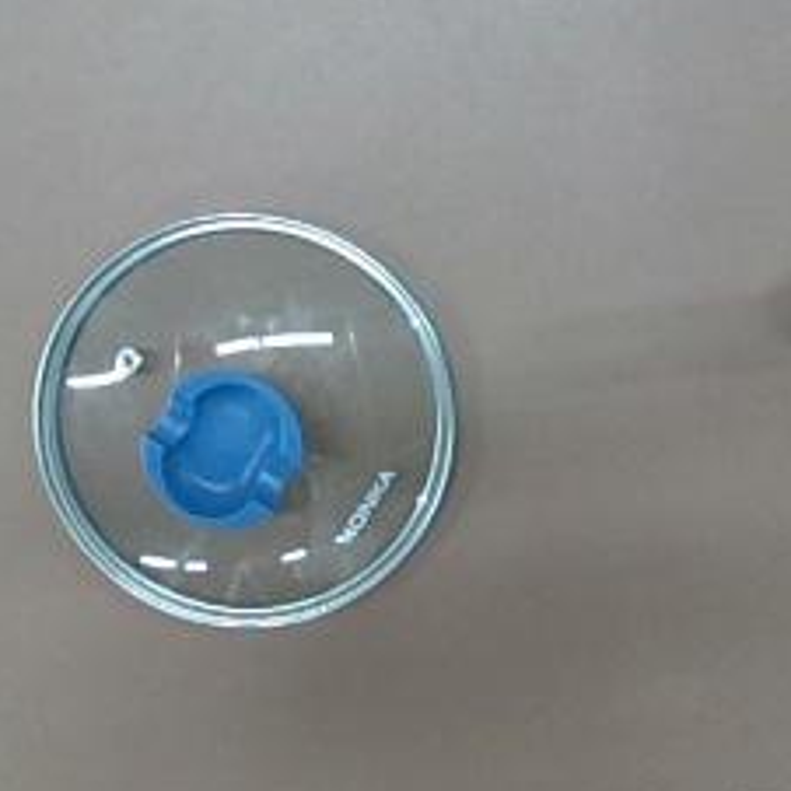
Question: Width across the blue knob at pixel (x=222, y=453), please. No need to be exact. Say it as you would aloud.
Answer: five centimetres

